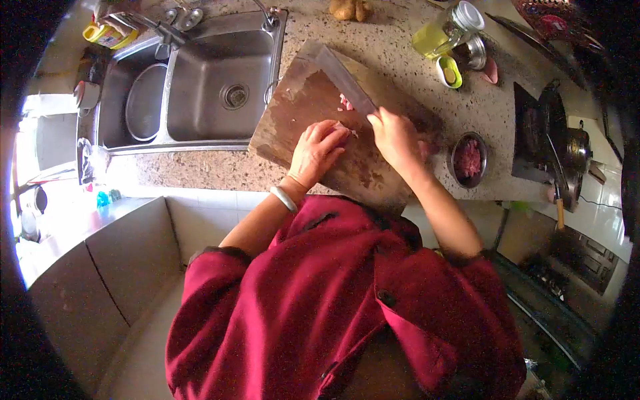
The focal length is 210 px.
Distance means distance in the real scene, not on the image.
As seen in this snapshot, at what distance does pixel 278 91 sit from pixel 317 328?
413 mm

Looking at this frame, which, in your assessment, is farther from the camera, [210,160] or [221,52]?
[221,52]

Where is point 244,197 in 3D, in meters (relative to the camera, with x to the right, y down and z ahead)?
(-0.486, 0.043, 1.188)

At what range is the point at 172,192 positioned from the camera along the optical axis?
3.498ft

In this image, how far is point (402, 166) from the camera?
292mm

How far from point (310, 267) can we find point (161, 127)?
542mm

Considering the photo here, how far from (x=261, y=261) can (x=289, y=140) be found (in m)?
0.268

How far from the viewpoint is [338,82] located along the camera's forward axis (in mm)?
391

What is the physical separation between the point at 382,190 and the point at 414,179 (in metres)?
0.175

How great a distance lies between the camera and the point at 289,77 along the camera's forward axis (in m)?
0.379

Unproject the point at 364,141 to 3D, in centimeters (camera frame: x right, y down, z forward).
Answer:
(8.6, -10.5, 43.3)

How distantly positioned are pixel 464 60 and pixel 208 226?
5.195 feet

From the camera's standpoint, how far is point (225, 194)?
1.161 m

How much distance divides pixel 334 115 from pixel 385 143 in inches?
6.20

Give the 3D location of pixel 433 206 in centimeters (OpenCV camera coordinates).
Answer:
(16.9, 2.6, 28.5)

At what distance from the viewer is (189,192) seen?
1100 millimetres

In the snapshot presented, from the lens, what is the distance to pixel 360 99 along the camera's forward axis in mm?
405

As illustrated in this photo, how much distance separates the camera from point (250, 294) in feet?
0.585

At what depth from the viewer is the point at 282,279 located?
192mm
